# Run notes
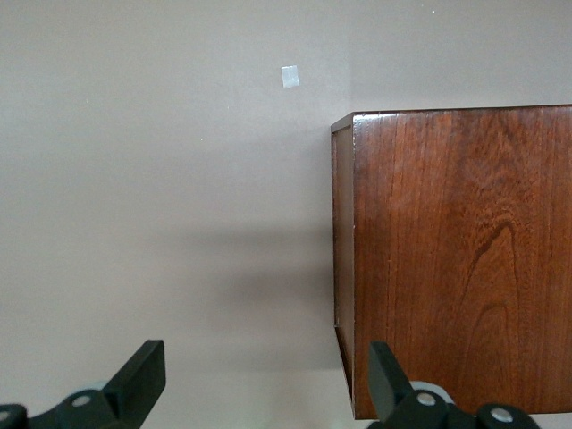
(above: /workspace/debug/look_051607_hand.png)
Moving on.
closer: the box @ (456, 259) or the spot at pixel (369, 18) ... the box @ (456, 259)
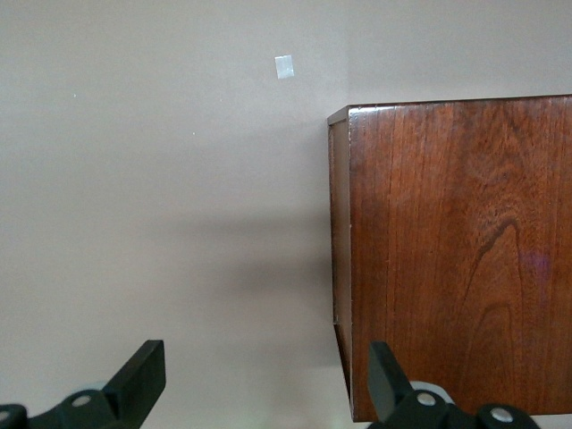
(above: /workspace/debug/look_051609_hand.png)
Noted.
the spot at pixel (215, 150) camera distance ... 526 millimeters
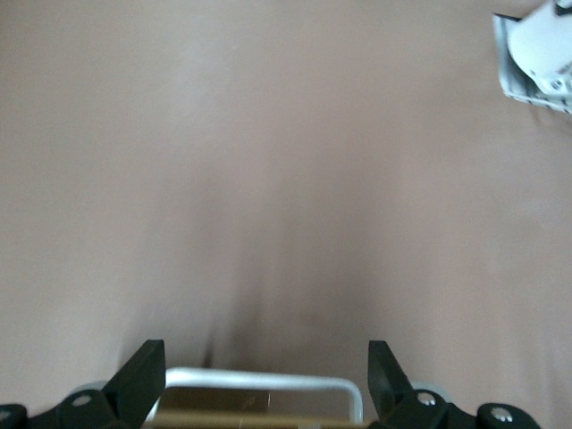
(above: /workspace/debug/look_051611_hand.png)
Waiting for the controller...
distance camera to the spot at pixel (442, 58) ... 618 millimeters
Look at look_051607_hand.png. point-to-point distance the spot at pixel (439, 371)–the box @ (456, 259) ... 131 millimeters
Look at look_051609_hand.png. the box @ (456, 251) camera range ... 342 millimeters
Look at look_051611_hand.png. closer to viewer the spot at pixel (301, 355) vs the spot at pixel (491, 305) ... the spot at pixel (301, 355)
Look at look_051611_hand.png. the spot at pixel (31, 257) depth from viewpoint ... 395 millimeters
